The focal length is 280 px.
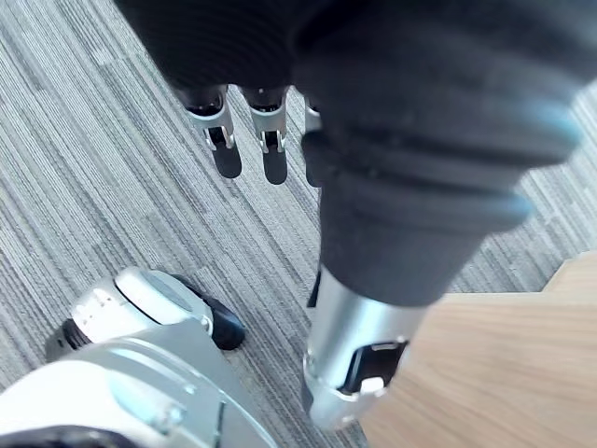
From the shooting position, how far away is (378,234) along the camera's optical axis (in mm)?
47

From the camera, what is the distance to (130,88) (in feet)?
1.933

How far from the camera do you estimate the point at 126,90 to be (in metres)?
0.587

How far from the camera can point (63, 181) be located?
1.698 ft

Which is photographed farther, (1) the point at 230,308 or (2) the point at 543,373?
(1) the point at 230,308

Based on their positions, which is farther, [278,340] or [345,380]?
[278,340]

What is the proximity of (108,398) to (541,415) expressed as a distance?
24.0cm

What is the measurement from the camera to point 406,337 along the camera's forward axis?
6.4 centimetres

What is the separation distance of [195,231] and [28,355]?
32.2 centimetres

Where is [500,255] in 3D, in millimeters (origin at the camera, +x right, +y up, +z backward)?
(553, -64, -823)

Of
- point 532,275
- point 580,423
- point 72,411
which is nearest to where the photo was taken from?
point 72,411

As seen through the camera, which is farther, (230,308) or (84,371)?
(230,308)

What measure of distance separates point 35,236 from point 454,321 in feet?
2.104

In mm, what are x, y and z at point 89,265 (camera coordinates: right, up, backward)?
(-386, -57, -503)

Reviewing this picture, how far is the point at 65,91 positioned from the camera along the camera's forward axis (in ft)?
1.803

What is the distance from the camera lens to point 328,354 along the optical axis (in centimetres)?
6.9

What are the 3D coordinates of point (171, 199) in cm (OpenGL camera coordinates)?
(-27.3, 6.7, -57.0)

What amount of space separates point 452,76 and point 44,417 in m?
0.155

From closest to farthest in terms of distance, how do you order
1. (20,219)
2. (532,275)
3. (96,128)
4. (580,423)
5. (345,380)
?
(345,380) → (580,423) → (20,219) → (96,128) → (532,275)

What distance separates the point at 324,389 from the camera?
76 mm

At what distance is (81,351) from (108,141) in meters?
0.541

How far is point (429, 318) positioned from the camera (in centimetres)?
24.2

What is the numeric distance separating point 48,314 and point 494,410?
0.626 metres
